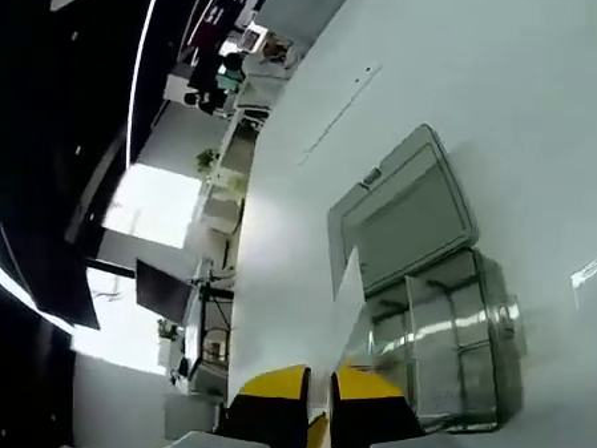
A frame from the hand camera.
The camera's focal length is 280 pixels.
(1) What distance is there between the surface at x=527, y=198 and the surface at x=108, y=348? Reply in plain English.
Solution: It comes to 478.5 cm.
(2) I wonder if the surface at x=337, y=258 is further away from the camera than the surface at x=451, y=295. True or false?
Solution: true
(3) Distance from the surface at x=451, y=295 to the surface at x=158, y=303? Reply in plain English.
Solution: 107.2 cm or so.
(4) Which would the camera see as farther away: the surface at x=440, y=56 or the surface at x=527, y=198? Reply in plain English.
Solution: Farther: the surface at x=440, y=56
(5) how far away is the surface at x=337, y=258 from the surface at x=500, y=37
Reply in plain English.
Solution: They're about 31.3 cm apart.
